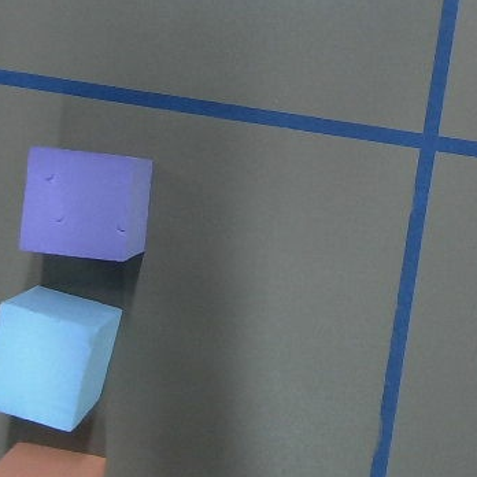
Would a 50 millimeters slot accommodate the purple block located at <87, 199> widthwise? no
